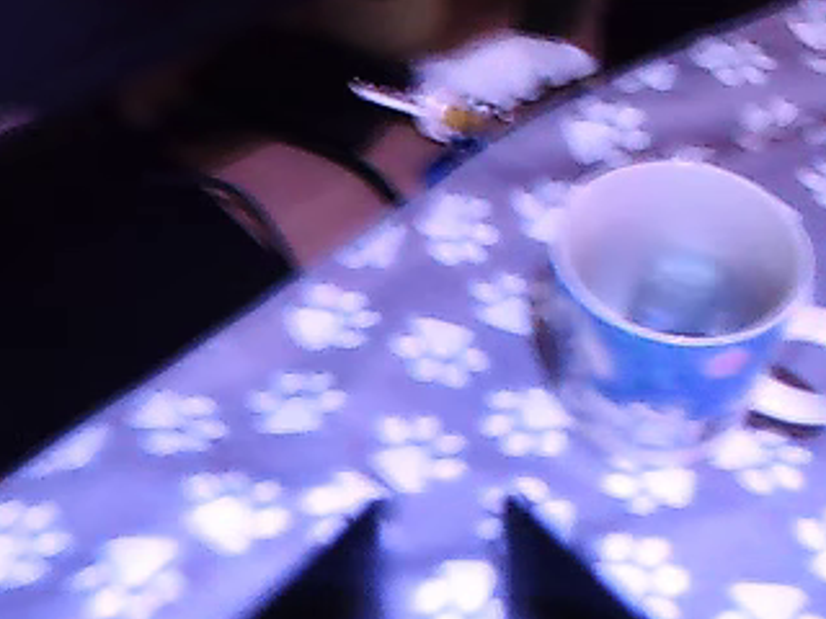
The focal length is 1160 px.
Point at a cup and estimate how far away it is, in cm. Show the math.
Pixel: (680, 284)
Edge pixels: (670, 160), (727, 430)
Apparent span = sqrt((727 - 670)**2 + (430 - 160)**2) = 276 px
Physical span ~ 9.6 cm
Depth = focal length * physical span / apparent span = 1160 * 9.6 / 276 = 40.3 cm
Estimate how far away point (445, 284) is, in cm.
47.3
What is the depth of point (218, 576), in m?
0.385
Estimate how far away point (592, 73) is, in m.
0.566
